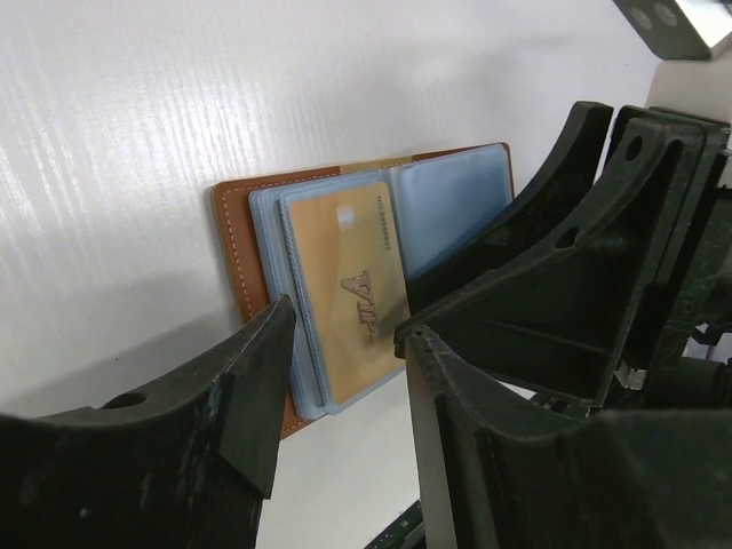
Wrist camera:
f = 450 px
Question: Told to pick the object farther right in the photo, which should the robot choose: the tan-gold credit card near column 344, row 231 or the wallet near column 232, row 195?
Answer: the tan-gold credit card

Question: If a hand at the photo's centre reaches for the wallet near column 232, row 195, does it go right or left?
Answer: left

